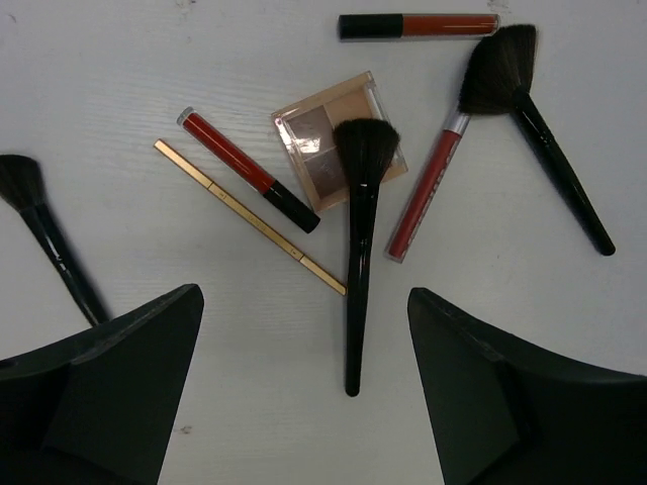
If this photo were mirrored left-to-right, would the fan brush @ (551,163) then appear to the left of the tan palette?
yes
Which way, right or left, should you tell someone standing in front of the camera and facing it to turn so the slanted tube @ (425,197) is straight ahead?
left
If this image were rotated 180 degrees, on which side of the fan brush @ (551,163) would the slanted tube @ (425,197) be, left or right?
right
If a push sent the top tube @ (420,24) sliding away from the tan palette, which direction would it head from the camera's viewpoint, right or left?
right
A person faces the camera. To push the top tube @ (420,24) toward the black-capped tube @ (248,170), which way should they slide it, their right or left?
right
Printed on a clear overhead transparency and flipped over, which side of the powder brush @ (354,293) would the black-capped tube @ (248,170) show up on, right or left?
right
